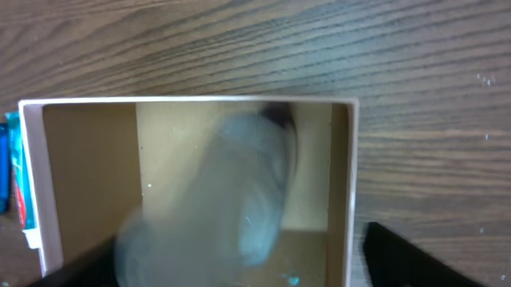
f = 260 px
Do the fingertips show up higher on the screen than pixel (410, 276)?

yes

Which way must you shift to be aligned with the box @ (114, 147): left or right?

left

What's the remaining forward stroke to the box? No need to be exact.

13 centimeters

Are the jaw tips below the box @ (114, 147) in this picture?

yes

